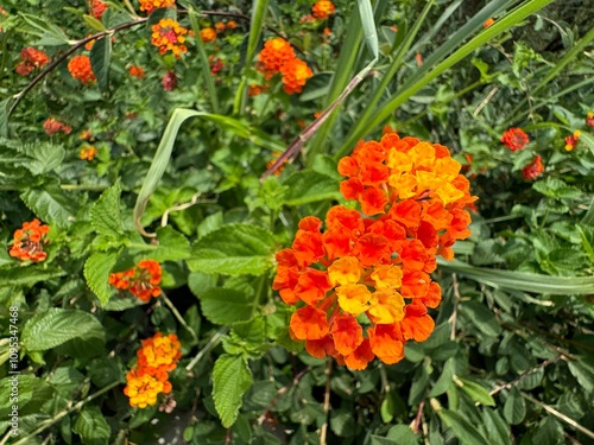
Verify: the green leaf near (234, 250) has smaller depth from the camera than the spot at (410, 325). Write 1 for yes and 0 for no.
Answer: 0
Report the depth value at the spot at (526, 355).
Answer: Approximately 33.5 centimeters.
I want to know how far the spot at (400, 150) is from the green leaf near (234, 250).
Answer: Best guess: 8.8 centimeters.
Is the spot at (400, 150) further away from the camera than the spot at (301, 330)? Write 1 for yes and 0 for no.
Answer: 1
